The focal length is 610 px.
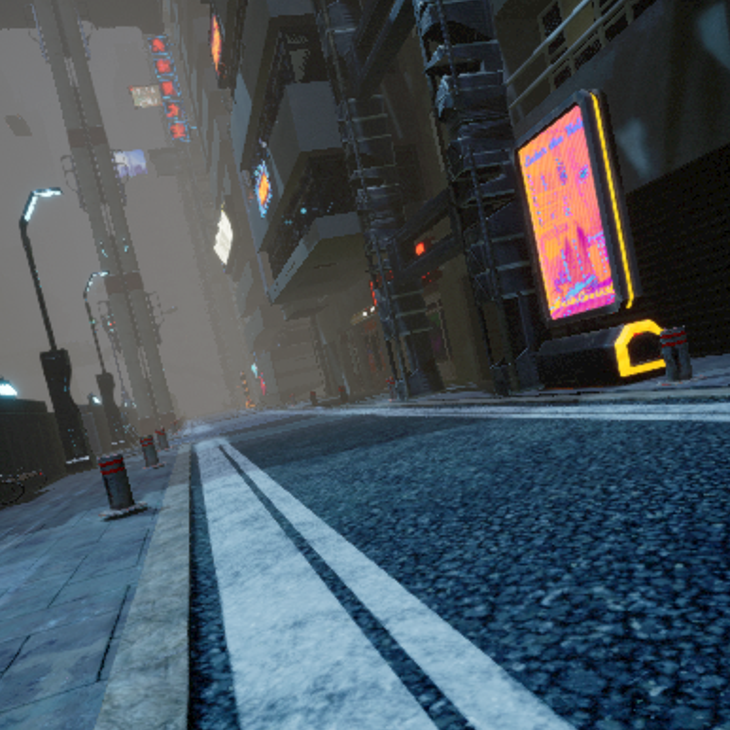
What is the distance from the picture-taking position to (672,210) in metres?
8.64

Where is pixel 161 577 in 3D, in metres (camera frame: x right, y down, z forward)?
(-1.09, 1.15, 3.12)

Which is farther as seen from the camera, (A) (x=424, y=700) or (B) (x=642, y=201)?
(B) (x=642, y=201)

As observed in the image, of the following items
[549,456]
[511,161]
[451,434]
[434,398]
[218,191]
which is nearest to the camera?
[549,456]

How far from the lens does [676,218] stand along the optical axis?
8.60 m

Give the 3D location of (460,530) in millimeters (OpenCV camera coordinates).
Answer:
(466, 820, 2914)

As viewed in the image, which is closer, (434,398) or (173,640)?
(173,640)

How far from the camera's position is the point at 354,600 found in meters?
2.28

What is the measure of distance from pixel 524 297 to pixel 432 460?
4.86 m

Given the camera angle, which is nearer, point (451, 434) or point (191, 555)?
point (191, 555)

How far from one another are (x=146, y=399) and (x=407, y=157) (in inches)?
1087

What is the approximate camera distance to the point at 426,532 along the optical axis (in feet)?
9.86

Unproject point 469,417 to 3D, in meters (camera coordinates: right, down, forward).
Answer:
(1.35, 0.70, 7.84)

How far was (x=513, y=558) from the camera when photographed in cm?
238

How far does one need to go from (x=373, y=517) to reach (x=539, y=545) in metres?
1.30

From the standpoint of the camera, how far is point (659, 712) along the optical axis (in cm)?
126

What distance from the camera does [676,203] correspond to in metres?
8.56

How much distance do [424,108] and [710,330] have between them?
8972mm

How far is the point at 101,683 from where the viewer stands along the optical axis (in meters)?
1.98

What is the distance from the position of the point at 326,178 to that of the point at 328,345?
1421 cm

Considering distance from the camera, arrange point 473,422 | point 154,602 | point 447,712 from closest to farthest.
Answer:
1. point 447,712
2. point 154,602
3. point 473,422

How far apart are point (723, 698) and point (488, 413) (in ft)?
21.6
